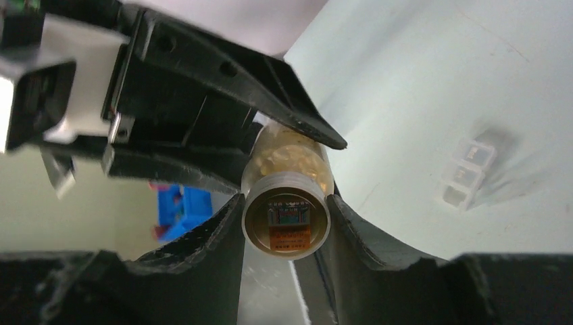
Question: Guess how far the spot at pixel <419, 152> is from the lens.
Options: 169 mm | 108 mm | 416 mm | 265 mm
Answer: 416 mm

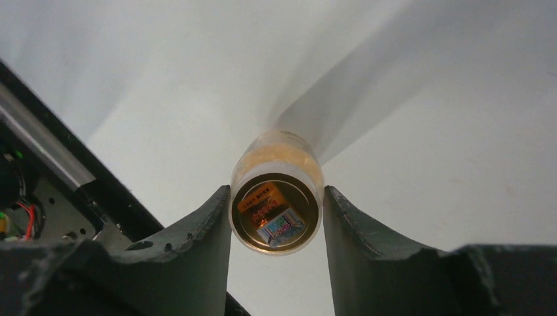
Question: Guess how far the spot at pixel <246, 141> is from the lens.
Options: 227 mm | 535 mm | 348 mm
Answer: 227 mm

